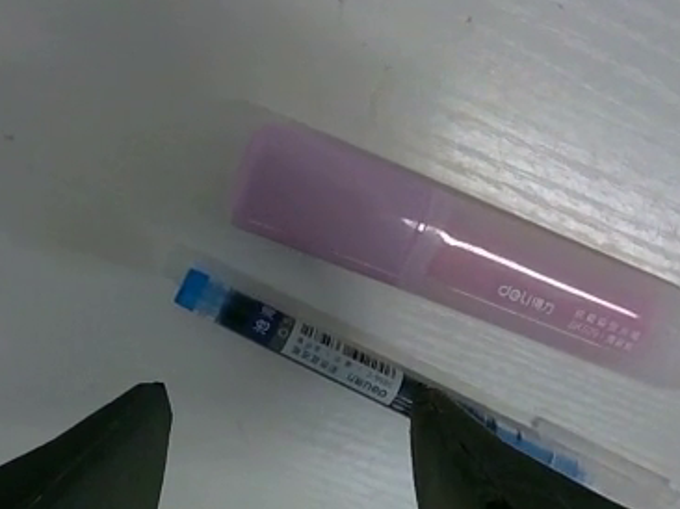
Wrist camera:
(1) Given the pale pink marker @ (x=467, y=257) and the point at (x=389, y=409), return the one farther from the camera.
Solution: the point at (x=389, y=409)
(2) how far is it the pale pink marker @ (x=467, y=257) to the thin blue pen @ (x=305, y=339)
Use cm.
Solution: 4.4 cm
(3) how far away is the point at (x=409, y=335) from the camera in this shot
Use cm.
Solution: 17.9 cm
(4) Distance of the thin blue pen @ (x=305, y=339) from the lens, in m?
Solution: 0.176 m
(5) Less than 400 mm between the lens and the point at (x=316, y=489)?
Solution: yes
